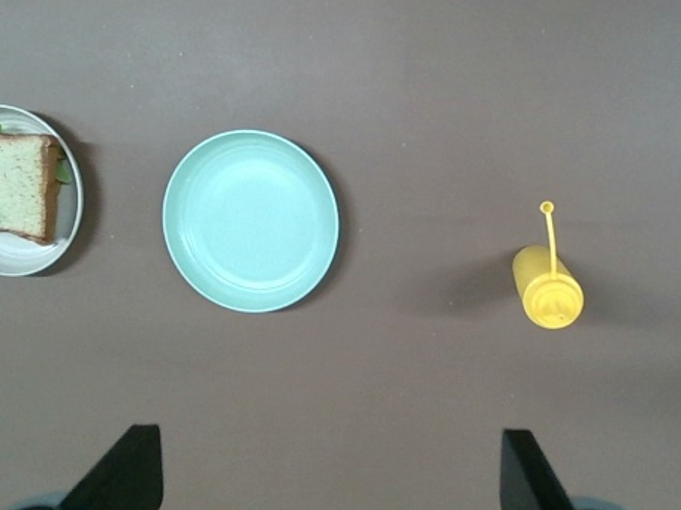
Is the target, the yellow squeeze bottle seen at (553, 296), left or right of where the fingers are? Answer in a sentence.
The side of the gripper that the yellow squeeze bottle seen at (553, 296) is on is the right.

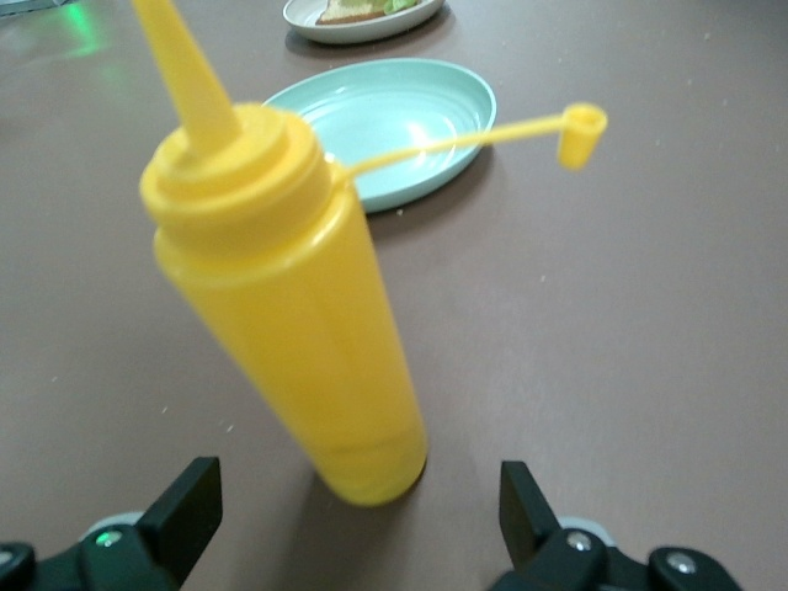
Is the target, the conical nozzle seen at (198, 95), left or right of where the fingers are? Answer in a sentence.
The side of the gripper that the conical nozzle seen at (198, 95) is on is the left.

